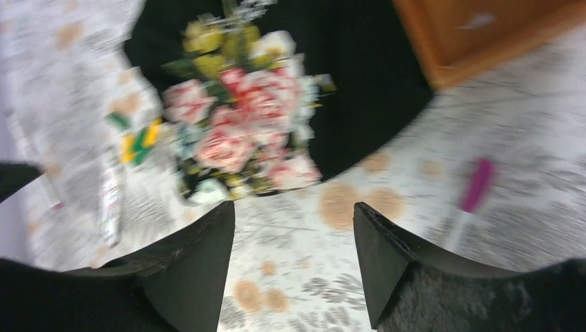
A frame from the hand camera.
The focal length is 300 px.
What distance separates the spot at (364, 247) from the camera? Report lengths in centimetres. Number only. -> 12.3
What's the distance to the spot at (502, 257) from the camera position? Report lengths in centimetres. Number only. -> 22.9
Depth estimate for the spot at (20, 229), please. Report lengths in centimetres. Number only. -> 68.1
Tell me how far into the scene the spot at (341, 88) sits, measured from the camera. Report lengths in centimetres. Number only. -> 23.5
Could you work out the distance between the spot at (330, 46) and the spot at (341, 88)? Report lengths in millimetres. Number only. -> 32
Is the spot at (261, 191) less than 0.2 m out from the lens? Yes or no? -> no
